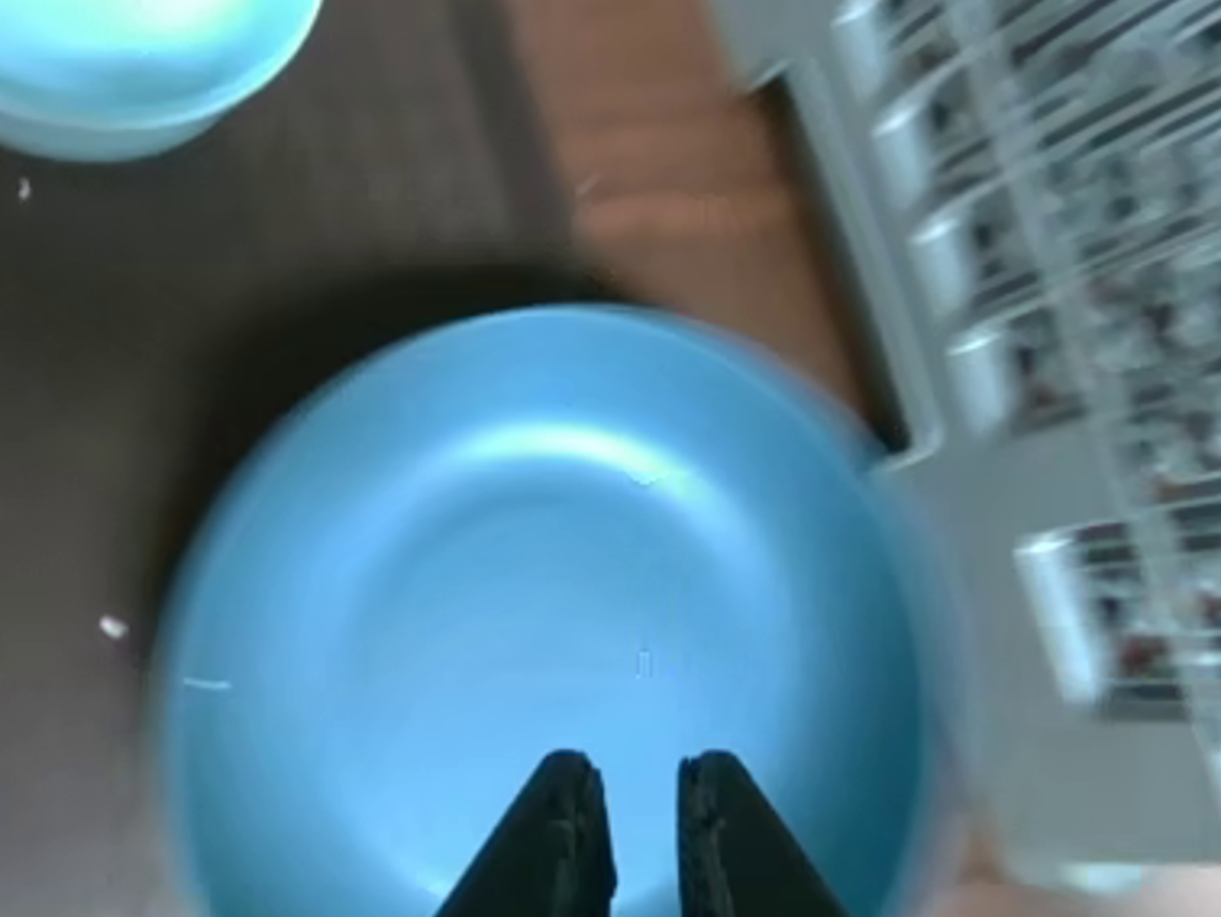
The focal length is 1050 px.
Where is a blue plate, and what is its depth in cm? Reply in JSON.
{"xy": [547, 550], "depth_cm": 31.9}
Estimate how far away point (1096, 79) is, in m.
0.485
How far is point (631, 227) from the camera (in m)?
0.363
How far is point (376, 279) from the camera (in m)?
0.312
